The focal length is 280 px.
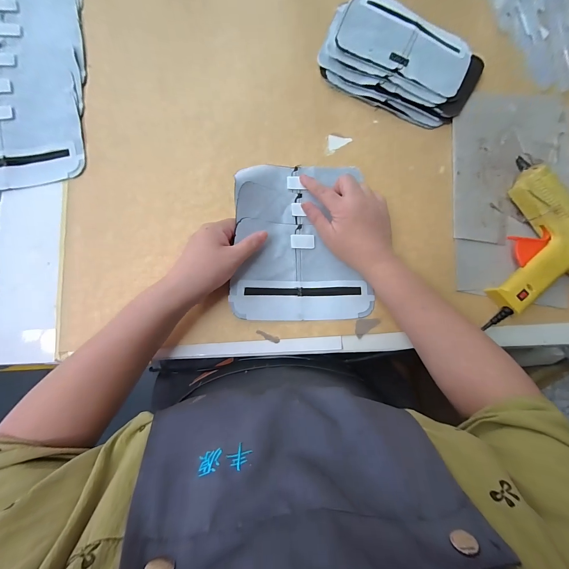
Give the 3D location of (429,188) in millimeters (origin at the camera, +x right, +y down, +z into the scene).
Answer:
(212, -141, 406)

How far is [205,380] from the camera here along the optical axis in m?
0.367

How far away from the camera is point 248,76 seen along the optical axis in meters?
0.413

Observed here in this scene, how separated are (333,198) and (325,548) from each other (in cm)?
33.1

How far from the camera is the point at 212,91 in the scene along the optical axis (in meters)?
0.412

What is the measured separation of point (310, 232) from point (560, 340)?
14.93 inches

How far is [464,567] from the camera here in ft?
0.508

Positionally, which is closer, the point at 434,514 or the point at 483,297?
the point at 434,514

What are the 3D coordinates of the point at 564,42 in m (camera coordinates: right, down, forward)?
(0.439, -0.379, 0.434)

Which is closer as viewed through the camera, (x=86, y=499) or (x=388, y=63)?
(x=86, y=499)

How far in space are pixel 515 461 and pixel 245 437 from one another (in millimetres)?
219

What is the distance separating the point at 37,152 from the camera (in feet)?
1.254

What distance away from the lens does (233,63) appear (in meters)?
0.418

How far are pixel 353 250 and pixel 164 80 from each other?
0.381 meters

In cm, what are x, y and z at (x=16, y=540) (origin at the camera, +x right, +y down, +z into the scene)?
(-15.9, 15.2, 16.4)

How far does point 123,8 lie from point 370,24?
0.382m

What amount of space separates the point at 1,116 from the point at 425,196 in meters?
0.606

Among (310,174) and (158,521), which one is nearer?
(158,521)

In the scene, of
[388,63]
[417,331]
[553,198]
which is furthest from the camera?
[388,63]

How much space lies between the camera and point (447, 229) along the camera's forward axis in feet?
1.300

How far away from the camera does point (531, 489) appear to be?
206mm

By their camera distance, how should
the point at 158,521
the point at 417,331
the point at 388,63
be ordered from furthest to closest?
1. the point at 388,63
2. the point at 417,331
3. the point at 158,521

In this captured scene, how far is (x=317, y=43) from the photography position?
42.1 centimetres
